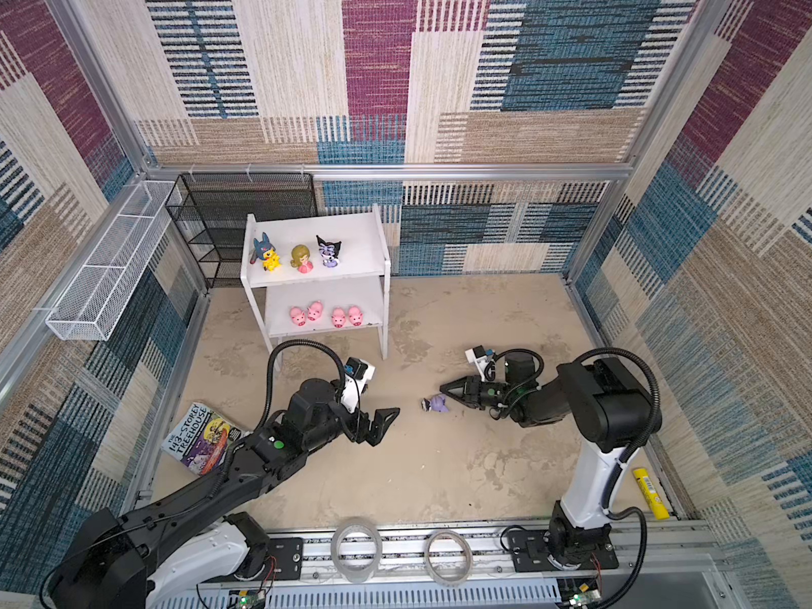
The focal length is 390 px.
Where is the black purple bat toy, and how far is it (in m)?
(329, 250), 0.749 m
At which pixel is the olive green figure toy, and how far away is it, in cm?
(300, 261), 76.2 cm
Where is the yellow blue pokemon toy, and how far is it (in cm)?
(264, 251), 75.1 cm
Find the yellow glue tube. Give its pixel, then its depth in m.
(652, 495), 0.798 m
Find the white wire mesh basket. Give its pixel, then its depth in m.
(93, 305), 0.721 m
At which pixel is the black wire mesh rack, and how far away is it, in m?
(216, 209), 1.058 m
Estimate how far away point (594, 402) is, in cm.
54.1
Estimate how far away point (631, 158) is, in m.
0.938
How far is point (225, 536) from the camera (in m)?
0.614
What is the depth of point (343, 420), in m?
0.680
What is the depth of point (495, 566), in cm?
74.6
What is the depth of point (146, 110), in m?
0.856
